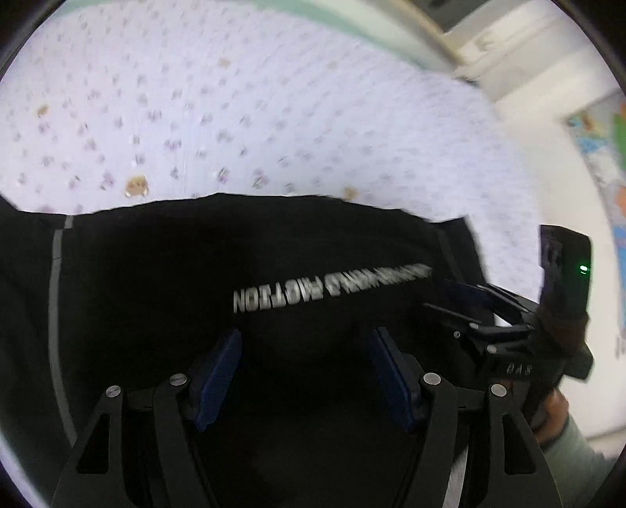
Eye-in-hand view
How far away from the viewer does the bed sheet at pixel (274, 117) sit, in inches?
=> 10.1 inches
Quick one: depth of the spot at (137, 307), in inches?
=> 4.0 inches
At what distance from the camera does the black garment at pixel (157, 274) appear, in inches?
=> 4.4 inches
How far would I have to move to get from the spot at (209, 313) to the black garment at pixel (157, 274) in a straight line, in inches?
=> 1.5 inches
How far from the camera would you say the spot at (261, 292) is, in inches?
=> 5.0 inches
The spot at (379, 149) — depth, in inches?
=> 13.4 inches
